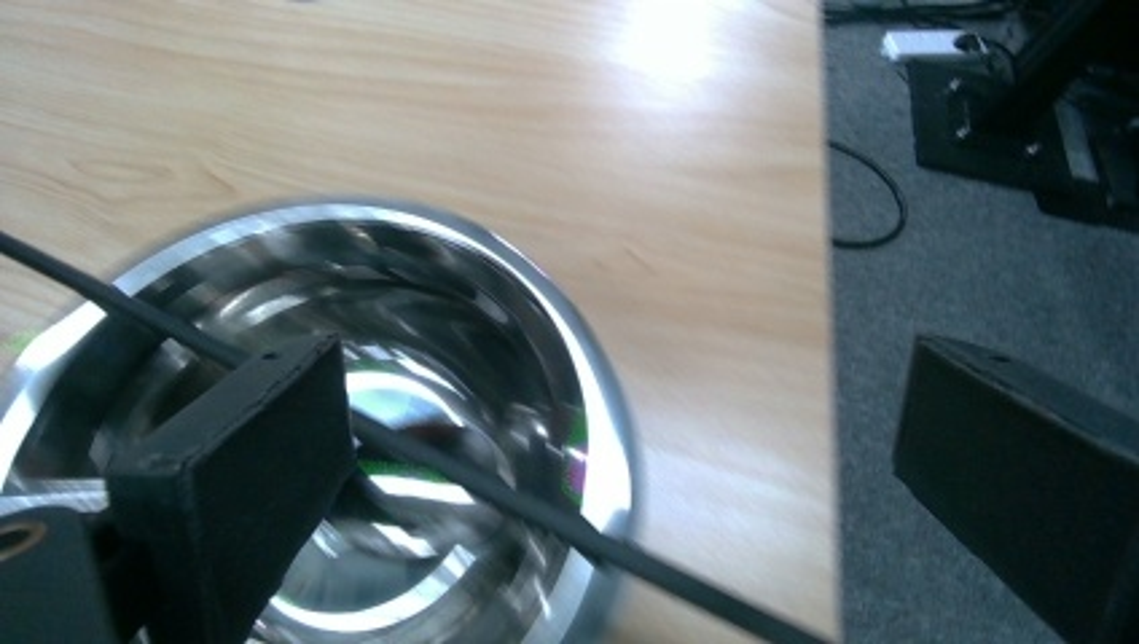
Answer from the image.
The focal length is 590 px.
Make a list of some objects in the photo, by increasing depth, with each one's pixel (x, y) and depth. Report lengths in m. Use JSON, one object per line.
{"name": "shiny metal bowl", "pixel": [452, 339], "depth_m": 0.171}
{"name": "white power strip", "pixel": [901, 44], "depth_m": 1.272}

